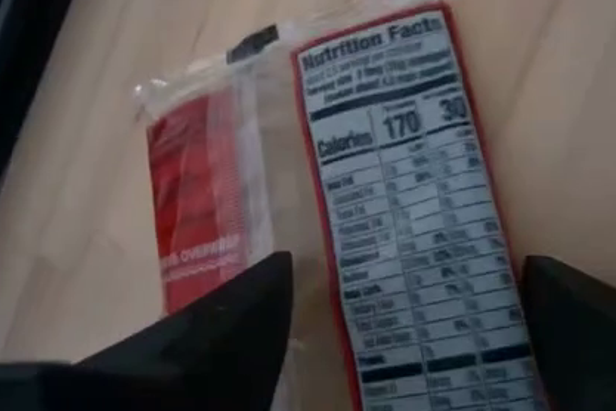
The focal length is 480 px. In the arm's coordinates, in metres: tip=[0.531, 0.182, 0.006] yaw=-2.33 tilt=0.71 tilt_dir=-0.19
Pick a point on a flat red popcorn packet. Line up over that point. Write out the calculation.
Flat red popcorn packet: pixel (398, 237)
Spot straight below the gripper: (415, 278)
Offset right in the image ≈ -0.003 m
Offset up in the image ≈ 0.009 m
Image right, in the arm's axes = (cos(yaw), sin(yaw)) = (cos(-2.33), sin(-2.33)) = (-0.688, -0.725)
Image up, in the arm's axes = (-sin(yaw), cos(yaw)) = (0.725, -0.688)
Move = offset right * image right + offset up * image up = -0.003 * (-0.688, -0.725) + 0.009 * (0.725, -0.688) = (0.009, -0.004) m
New position = tip + move = (0.531, 0.182) + (0.009, -0.004) = (0.540, 0.178) m
Distance to move = sqrt(0.009^2 + (-0.004)^2) = 0.010 m
Lined up before the move (within 0.02 m)? 0.010 < 0.02, so yes
